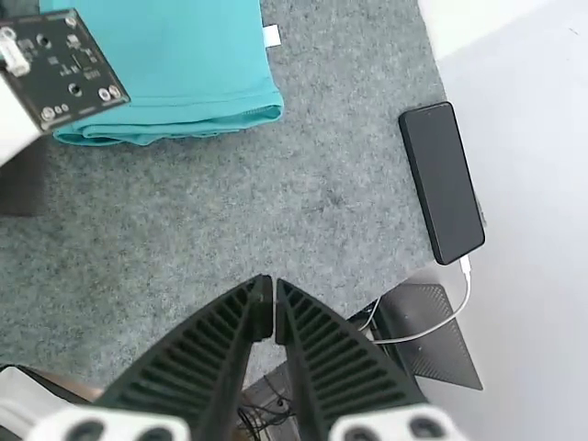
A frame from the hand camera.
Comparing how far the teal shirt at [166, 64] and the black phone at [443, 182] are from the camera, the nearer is the teal shirt.
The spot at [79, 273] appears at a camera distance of 25.7 cm.
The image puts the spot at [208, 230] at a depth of 30.4 cm.
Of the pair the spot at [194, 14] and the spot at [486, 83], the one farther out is the spot at [486, 83].
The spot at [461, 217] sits 45.8 cm from the camera.
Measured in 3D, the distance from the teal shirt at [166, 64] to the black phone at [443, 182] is 30.2 cm.
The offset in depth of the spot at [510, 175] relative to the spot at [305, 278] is 41.5 cm.
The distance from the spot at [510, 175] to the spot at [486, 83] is 17.3 cm.
